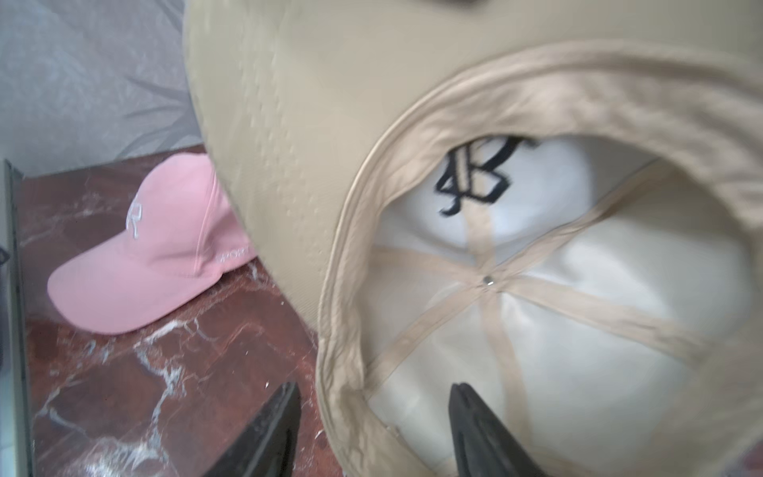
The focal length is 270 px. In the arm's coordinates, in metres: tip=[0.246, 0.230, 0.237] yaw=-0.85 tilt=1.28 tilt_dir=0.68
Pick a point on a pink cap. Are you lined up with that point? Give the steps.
Pink cap: pixel (157, 247)
Where the gripper would land if it went straight down: below the image
Gap right in the image ≈ -0.240 m
Gap up in the image ≈ 0.189 m
Image right, in the arm's axes = (cos(yaw), sin(yaw)) = (cos(-0.85), sin(-0.85)) = (0.660, -0.751)
Image up, in the arm's axes = (-sin(yaw), cos(yaw)) = (0.751, 0.660)
Move = gap right × image right + gap up × image up = -0.240 × (0.660, -0.751) + 0.189 × (0.751, 0.660) = (-0.016, 0.305) m
Goal = tip + move = (0.246, 0.230) + (-0.016, 0.305) = (0.230, 0.535) m
Distance to move = √((-0.016)² + 0.305²) = 0.305 m
Lined up (within 0.02 m)? 0.305 ≥ 0.02, so no
